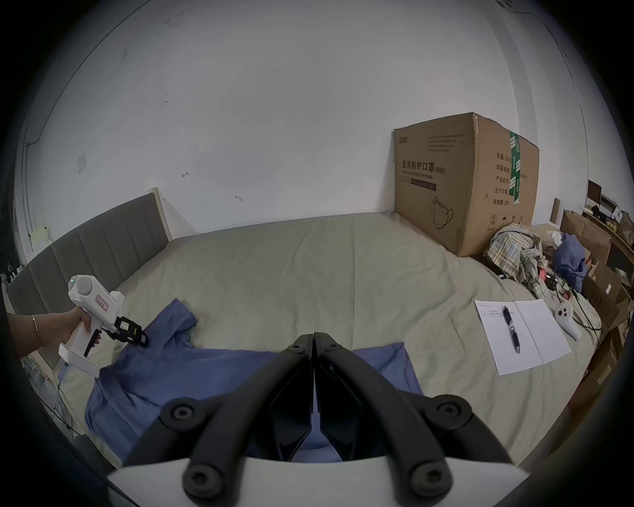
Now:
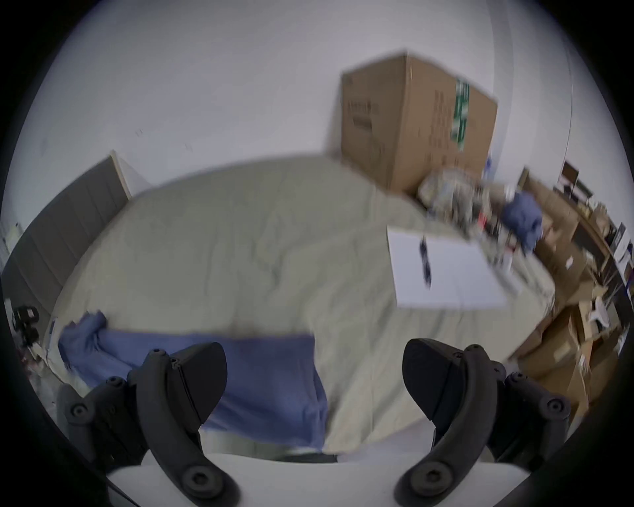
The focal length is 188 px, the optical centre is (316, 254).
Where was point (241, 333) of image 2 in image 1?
hidden
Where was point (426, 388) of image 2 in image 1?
on the gripper
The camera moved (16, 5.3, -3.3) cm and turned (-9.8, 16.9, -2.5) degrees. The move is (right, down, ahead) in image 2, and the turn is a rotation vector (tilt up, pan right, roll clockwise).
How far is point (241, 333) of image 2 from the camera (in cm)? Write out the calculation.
Match in image 1: hidden, so can't triangulate
Depth ≈ 28.7 cm
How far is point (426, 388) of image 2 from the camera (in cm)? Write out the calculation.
Match in image 1: it moves with the camera, so can't triangulate
Depth ≈ 6.4 cm
